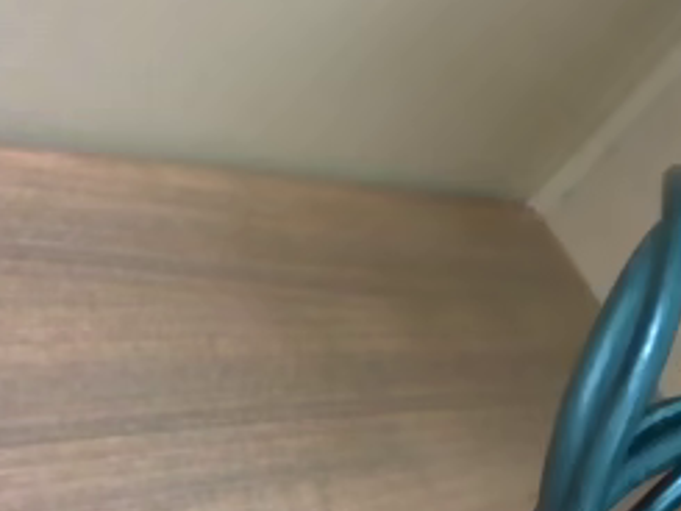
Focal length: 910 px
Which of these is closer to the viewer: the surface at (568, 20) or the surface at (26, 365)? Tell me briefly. The surface at (26, 365) is nearer.
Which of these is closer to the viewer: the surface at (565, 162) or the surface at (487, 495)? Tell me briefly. The surface at (487, 495) is nearer.
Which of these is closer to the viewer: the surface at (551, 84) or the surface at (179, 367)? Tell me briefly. The surface at (179, 367) is nearer.
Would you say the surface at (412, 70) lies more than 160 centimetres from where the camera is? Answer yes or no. no
